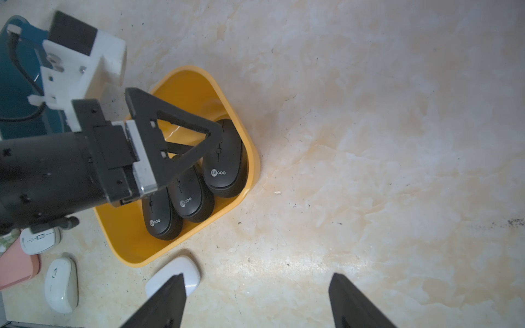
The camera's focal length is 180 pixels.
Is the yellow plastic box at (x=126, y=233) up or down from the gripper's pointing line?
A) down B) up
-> A
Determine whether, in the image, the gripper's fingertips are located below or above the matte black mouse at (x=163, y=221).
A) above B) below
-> B
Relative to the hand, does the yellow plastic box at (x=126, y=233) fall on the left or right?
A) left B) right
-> A
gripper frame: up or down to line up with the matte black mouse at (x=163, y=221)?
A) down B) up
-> A
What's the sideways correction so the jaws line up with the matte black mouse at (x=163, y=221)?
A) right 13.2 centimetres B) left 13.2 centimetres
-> B
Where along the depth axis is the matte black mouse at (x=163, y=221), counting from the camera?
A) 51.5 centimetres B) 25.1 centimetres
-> B
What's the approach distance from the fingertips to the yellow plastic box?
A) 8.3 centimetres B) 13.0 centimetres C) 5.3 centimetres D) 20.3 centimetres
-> B
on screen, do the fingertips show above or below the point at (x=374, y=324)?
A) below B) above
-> B
